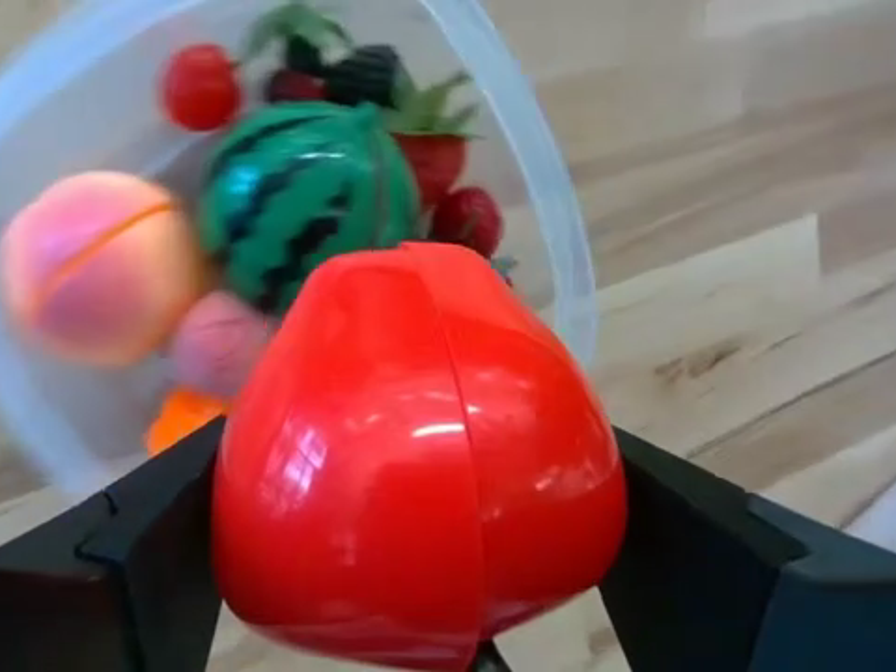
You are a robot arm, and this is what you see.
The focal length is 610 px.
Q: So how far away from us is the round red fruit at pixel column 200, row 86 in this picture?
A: Measured from the camera, the round red fruit at pixel column 200, row 86 is 18.2cm away.
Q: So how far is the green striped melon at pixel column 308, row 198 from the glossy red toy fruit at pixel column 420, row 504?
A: The 3D distance between the green striped melon at pixel column 308, row 198 and the glossy red toy fruit at pixel column 420, row 504 comes to 10.8cm.
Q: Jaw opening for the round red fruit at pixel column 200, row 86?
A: The width across the round red fruit at pixel column 200, row 86 works out to 2.4cm.
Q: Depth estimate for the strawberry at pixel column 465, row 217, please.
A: From the viewpoint of this photo, the strawberry at pixel column 465, row 217 is 21.5cm away.
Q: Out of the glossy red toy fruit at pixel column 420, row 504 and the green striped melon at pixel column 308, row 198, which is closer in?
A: Of the glossy red toy fruit at pixel column 420, row 504 and the green striped melon at pixel column 308, row 198, the one in front from the camera's view is the glossy red toy fruit.
